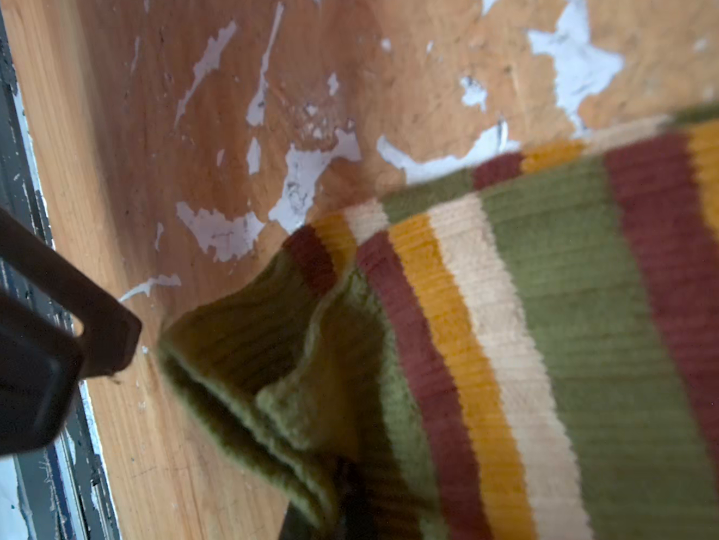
[request] Okay, the spot at pixel x=570, y=150 versus the spot at pixel x=48, y=127: which one's closer to the camera?
A) the spot at pixel x=48, y=127
B) the spot at pixel x=570, y=150
[reply] B) the spot at pixel x=570, y=150
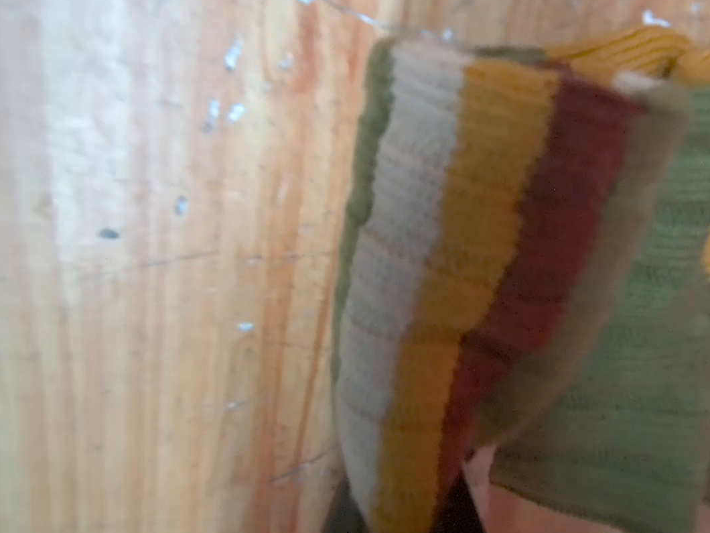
[request] Okay, the spot at pixel x=486, y=513 versus the spot at pixel x=20, y=241: which one's closer to the camera?
A) the spot at pixel x=20, y=241
B) the spot at pixel x=486, y=513
[reply] A) the spot at pixel x=20, y=241
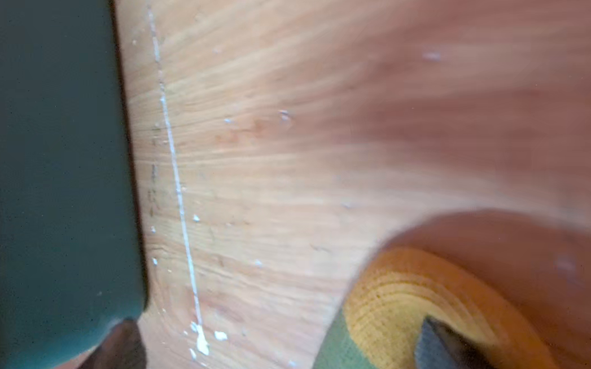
[request] Okay, the spot at pixel x=128, y=151 versus the spot at pixel x=423, y=97: which one's closer to the camera?
A) the spot at pixel x=423, y=97
B) the spot at pixel x=128, y=151
[reply] A) the spot at pixel x=423, y=97
